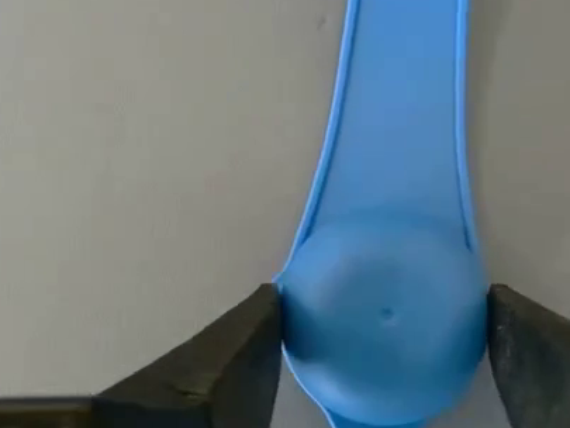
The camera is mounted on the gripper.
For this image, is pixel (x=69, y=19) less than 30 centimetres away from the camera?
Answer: yep
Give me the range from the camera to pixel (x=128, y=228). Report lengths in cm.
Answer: 12.0 centimetres
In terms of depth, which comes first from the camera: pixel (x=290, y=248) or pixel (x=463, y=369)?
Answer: pixel (x=463, y=369)
